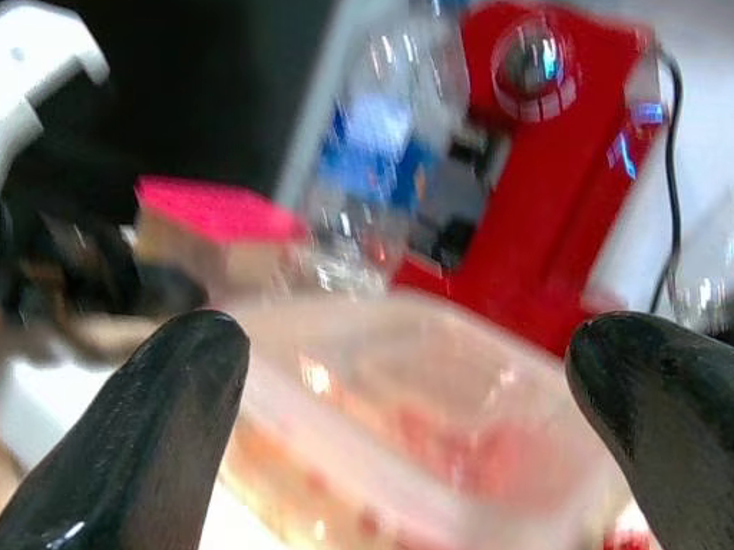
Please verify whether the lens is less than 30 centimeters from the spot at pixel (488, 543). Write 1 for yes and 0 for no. 1
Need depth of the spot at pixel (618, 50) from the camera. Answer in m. About 0.456 meters.
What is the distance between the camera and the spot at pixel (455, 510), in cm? The depth is 15.5 centimeters.
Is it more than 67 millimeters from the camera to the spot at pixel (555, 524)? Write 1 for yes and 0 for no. 1
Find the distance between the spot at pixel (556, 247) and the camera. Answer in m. About 0.494 meters.
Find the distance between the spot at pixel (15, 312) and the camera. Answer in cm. Somewhere near 21.1 centimeters.
